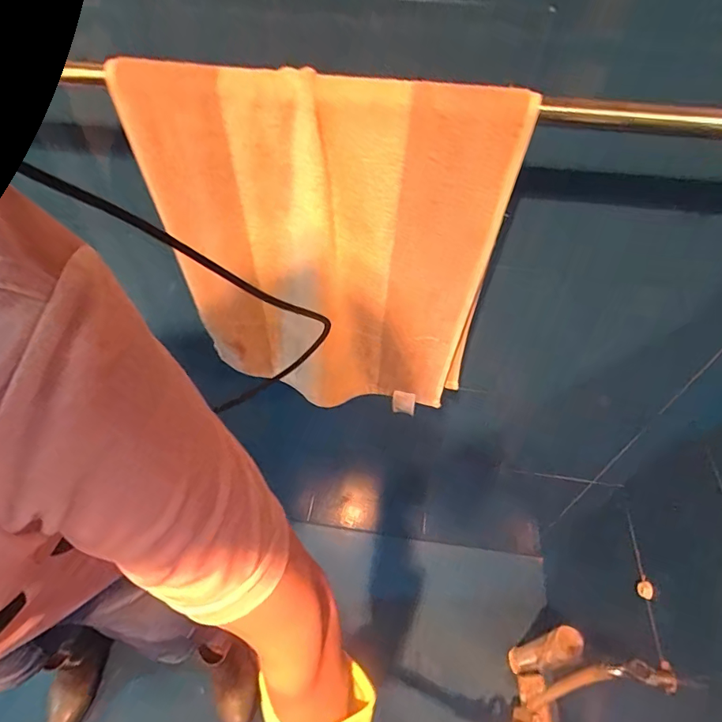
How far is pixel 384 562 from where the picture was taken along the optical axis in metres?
1.236

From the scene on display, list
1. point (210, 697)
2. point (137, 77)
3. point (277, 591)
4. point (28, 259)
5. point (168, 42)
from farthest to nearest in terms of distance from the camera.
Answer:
point (210, 697)
point (168, 42)
point (137, 77)
point (277, 591)
point (28, 259)

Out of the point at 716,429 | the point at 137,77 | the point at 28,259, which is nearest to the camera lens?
the point at 28,259

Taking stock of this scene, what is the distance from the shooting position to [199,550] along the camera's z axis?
0.233 m

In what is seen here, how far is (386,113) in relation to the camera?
0.347m

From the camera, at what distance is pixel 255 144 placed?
38.4cm

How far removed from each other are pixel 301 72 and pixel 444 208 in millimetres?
155

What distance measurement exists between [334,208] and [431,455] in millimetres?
744

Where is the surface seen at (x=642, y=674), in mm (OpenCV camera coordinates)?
(413, 461, 673)

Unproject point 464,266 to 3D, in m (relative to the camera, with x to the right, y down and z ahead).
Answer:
(0.103, -0.094, 0.456)

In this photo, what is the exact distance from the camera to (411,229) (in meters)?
0.426

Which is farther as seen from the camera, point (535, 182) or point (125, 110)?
point (535, 182)

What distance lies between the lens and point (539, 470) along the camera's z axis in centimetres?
92.5

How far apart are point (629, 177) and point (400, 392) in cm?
34.5

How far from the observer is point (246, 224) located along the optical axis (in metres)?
0.450

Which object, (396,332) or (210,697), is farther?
(210,697)

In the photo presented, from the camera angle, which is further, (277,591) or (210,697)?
(210,697)

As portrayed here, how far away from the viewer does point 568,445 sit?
2.855 feet

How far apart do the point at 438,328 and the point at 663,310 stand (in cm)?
33.0

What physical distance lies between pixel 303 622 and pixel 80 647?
1105 millimetres

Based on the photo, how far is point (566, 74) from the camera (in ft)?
1.581

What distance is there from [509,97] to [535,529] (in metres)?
1.016

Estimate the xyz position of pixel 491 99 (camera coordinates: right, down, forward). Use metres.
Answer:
(0.092, -0.184, 0.323)
